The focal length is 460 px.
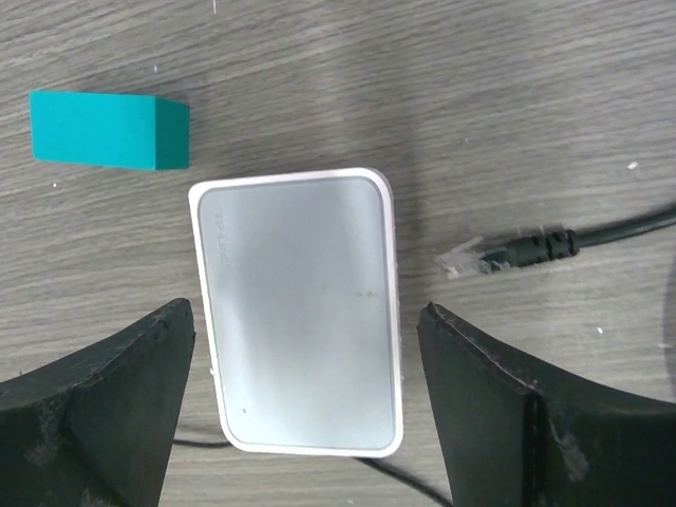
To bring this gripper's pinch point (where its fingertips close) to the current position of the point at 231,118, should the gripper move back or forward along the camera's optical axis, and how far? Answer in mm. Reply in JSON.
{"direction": "forward", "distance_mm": 22}

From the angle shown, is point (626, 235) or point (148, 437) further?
point (626, 235)

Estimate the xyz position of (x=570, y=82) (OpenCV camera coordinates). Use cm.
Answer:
(7.5, -5.5, 15.2)

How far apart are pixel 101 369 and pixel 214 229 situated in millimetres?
68

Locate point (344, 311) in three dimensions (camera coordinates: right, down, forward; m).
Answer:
(0.002, 0.018, 0.146)

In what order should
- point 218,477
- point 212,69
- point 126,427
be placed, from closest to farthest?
point 126,427 < point 212,69 < point 218,477

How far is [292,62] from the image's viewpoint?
0.164 m

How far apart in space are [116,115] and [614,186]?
16.9 cm

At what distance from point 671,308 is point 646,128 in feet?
0.203

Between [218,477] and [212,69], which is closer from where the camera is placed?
[212,69]

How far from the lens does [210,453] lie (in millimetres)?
202

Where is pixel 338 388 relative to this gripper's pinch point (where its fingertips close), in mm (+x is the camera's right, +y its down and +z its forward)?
(11, 25, 4)

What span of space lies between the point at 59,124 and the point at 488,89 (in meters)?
0.149

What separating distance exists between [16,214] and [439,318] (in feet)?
0.609

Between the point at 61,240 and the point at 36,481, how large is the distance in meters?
0.156

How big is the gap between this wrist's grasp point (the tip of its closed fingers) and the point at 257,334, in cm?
1.8

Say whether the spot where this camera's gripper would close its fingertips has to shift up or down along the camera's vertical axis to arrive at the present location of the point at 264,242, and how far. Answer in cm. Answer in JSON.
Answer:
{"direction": "up", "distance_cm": 2.3}

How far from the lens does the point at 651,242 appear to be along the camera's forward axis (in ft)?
0.518

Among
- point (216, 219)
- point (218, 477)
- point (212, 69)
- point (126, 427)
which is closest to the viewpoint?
point (126, 427)

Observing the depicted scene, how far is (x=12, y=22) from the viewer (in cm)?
17.6

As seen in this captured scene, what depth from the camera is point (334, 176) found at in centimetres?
13.8

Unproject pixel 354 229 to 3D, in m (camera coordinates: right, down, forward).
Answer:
(0.005, -0.007, 0.140)

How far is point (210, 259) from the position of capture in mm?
150

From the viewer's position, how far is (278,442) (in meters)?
0.162

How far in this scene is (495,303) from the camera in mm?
170

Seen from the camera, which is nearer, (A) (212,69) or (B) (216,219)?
(B) (216,219)

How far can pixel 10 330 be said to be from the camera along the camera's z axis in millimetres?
206
